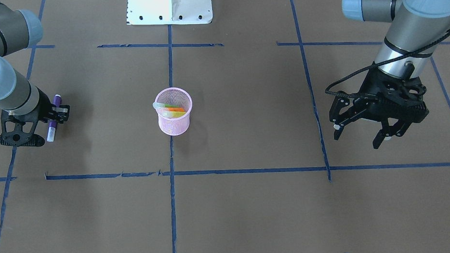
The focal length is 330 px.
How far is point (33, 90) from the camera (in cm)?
65.8
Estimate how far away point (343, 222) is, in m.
0.805
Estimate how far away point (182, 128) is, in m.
0.868
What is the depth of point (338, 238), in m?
0.783
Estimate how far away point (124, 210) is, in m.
0.791
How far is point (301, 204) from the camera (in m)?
0.815
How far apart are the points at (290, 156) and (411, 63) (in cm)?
39.6
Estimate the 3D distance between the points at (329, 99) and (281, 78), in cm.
14.6
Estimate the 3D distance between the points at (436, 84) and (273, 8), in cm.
53.4
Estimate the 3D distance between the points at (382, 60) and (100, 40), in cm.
75.4
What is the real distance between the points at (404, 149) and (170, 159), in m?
0.626
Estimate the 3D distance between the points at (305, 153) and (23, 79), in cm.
67.9
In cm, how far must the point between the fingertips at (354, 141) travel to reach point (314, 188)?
19.2
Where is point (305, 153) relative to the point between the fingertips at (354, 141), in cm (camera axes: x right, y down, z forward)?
-4.0, 3.6, 18.5
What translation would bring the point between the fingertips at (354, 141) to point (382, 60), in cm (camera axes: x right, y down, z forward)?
-1.8, -13.8, -13.4
